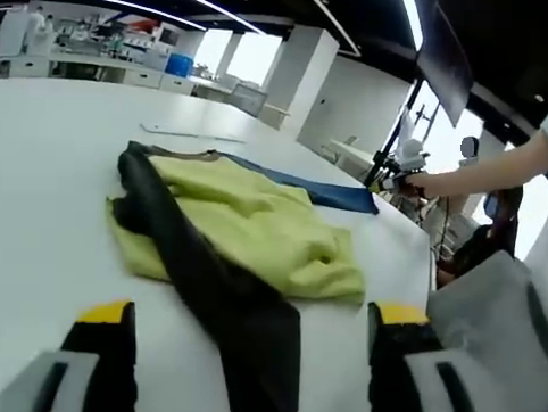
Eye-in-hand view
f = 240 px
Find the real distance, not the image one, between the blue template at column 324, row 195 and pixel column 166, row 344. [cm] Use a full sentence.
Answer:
The actual distance between the blue template at column 324, row 195 and pixel column 166, row 344 is close to 43.4 centimeters.
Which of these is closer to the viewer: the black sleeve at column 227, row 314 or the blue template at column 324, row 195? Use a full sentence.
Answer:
Of the black sleeve at column 227, row 314 and the blue template at column 324, row 195, the camera is closer to the black sleeve.
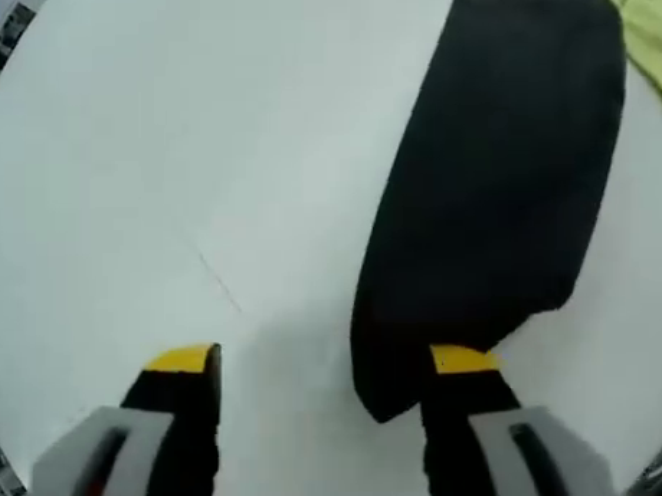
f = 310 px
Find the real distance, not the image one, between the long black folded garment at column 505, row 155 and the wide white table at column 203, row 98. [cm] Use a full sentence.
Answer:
The actual distance between the long black folded garment at column 505, row 155 and the wide white table at column 203, row 98 is close to 18.7 centimeters.
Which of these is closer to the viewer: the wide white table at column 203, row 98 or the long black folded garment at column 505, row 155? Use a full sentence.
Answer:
Of the wide white table at column 203, row 98 and the long black folded garment at column 505, row 155, the camera is closer to the long black folded garment.
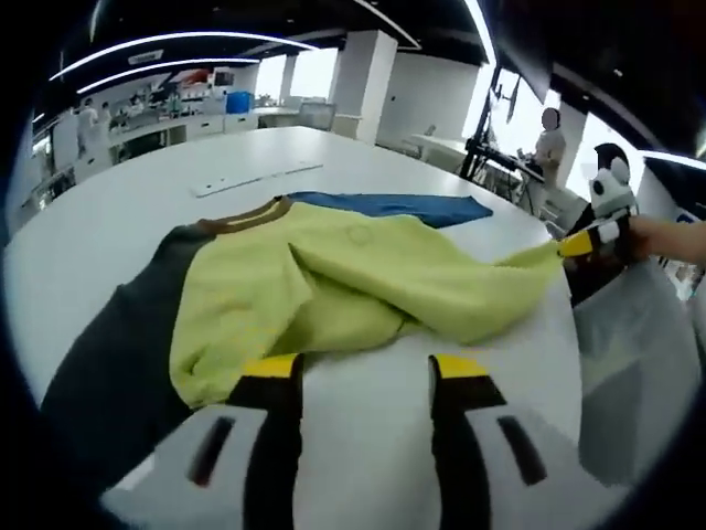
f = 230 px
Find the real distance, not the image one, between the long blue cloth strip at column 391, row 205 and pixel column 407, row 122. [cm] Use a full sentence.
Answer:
The actual distance between the long blue cloth strip at column 391, row 205 and pixel column 407, row 122 is close to 484.7 centimeters.
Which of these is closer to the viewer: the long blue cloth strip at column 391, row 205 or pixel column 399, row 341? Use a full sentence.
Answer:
Of the long blue cloth strip at column 391, row 205 and pixel column 399, row 341, the camera is closer to pixel column 399, row 341.
